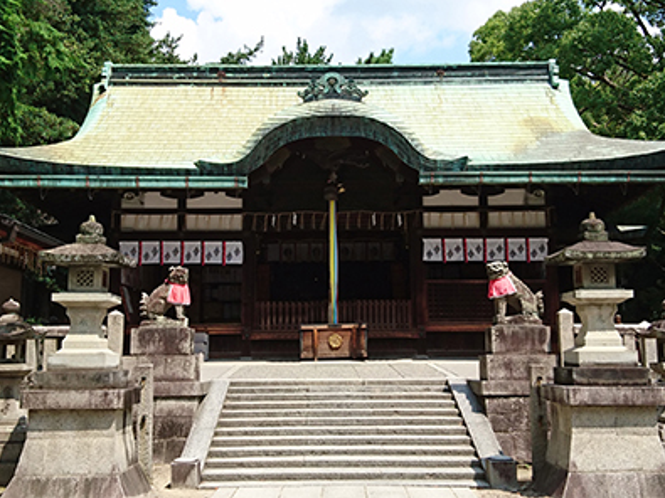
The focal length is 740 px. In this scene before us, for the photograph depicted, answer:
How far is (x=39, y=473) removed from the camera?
8.32 m

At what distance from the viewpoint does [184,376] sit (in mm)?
10872

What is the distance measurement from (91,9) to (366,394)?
20.3 metres

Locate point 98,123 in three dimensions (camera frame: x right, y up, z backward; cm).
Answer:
(-609, 327, -1932)

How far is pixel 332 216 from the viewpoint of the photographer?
1643 centimetres

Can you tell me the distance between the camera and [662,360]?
33.4 ft

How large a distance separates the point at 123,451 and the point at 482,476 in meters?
4.32

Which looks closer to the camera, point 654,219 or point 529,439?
point 529,439

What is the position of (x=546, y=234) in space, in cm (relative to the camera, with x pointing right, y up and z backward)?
(495, 33, -1716)

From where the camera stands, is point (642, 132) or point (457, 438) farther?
point (642, 132)

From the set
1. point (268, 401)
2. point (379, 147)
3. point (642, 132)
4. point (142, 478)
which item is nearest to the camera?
point (142, 478)

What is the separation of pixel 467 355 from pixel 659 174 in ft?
18.7

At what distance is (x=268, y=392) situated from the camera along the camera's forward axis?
11460 mm

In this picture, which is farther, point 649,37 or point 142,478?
point 649,37

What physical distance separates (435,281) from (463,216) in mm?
1682

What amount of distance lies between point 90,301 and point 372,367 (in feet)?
22.8

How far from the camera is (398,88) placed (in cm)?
2136

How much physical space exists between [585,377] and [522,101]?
44.5 feet

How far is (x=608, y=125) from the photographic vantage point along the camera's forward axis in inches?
970

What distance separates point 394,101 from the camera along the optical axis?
68.2ft

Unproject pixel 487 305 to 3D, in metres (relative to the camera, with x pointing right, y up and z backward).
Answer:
(3.53, -1.28, -16.91)

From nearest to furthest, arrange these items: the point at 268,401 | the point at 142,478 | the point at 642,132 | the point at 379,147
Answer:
the point at 142,478 < the point at 268,401 < the point at 379,147 < the point at 642,132

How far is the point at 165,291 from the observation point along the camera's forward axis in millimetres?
10751
